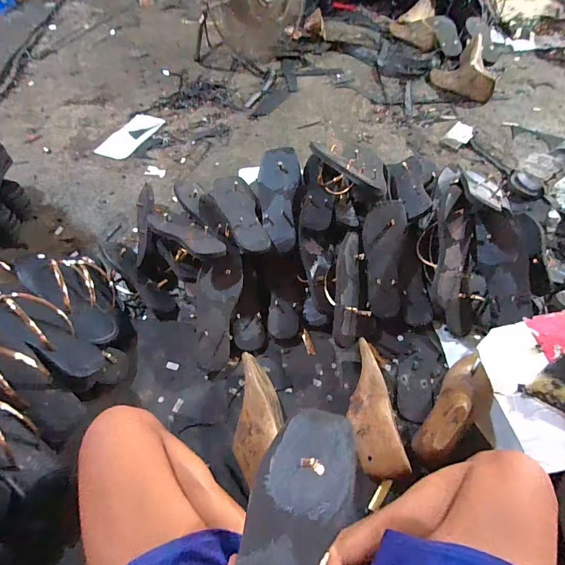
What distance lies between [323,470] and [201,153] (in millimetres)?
985

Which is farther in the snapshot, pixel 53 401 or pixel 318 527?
pixel 53 401

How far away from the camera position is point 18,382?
20.36 inches

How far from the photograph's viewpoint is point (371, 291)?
70.5 centimetres

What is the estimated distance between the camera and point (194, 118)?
1.202m

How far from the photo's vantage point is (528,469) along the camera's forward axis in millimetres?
463

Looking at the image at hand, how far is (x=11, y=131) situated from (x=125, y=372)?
1.046 meters

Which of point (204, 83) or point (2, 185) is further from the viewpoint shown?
point (204, 83)

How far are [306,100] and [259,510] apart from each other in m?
1.244

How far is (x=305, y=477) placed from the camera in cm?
36.1

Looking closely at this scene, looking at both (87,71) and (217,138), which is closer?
(217,138)

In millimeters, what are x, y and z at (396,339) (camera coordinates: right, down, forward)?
(234, 118, 704)

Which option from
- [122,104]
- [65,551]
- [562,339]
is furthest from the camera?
[122,104]

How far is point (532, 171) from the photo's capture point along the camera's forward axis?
95.2cm

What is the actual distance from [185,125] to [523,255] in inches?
42.04

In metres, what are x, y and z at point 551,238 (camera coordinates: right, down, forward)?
(0.688, -0.113, 0.880)

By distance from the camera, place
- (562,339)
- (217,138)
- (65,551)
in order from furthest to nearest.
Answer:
(217,138), (562,339), (65,551)

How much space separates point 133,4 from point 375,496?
2.143 meters

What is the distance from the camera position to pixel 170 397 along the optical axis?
0.650 m

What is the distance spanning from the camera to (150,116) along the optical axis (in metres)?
1.209

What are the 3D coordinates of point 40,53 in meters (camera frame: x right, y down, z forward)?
(-0.972, -0.919, 1.381)

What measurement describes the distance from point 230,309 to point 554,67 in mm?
1645

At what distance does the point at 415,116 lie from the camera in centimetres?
120.5
